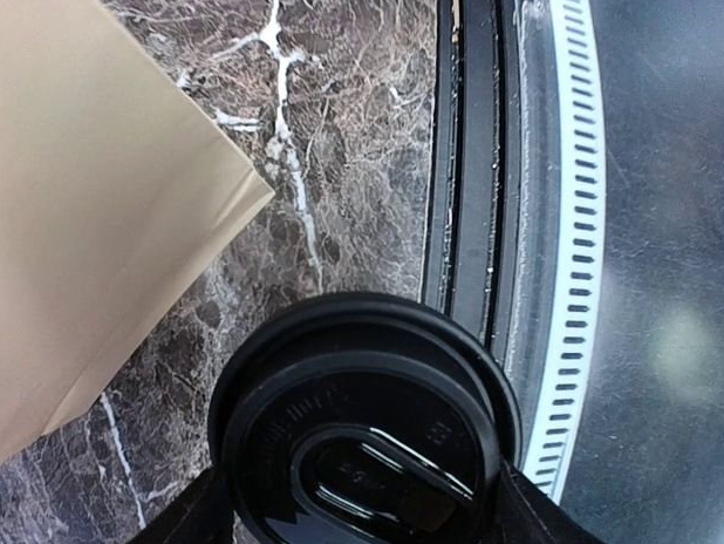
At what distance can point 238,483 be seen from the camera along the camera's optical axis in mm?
85

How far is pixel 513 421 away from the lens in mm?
98

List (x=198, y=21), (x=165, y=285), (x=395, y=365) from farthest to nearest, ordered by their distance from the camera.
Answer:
(x=198, y=21) > (x=165, y=285) > (x=395, y=365)

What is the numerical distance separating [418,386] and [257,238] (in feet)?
0.565

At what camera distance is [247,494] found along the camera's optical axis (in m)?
0.087

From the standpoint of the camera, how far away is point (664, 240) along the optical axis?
0.245 m

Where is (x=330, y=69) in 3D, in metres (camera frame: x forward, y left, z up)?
(0.235, 0.019, 0.129)

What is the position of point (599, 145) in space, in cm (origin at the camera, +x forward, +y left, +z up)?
(24.2, -16.9, 8.9)

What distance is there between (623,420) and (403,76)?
293mm

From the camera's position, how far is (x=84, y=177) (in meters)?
0.079

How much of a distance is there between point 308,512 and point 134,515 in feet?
0.819

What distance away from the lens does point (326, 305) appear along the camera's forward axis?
9.9 cm

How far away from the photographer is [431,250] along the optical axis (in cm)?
24.1

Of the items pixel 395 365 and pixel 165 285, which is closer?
pixel 395 365

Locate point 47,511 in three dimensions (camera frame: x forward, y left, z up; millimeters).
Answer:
(231, 274, -210)

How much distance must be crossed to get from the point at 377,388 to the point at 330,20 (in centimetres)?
24.5

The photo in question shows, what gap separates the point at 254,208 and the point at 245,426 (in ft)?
0.518

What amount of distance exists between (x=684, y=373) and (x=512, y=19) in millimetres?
307

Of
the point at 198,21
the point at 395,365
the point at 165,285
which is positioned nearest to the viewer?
the point at 395,365

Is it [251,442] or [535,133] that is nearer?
[251,442]

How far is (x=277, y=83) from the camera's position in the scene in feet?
0.768

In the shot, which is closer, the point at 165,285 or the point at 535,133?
the point at 165,285

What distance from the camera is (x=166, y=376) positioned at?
0.770ft
